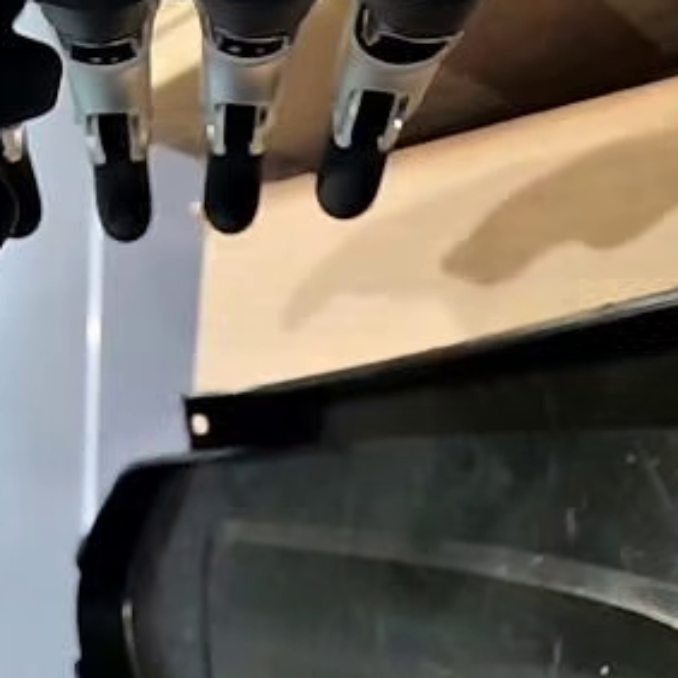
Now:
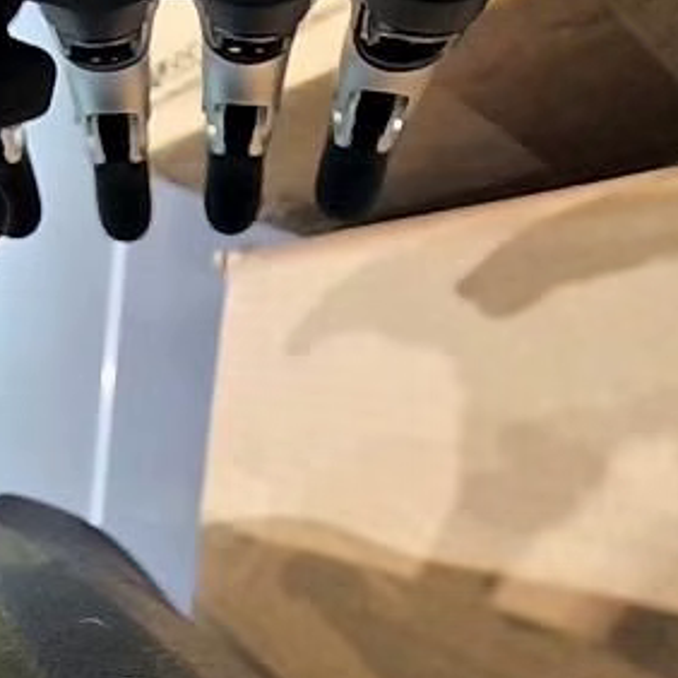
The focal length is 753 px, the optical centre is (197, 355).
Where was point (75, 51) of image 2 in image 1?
on the gripper
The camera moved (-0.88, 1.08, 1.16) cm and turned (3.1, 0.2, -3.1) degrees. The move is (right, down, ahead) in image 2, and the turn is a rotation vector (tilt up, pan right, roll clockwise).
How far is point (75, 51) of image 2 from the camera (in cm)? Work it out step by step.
Match in image 1: it moves with the camera, so can't triangulate
Depth: about 13.6 cm
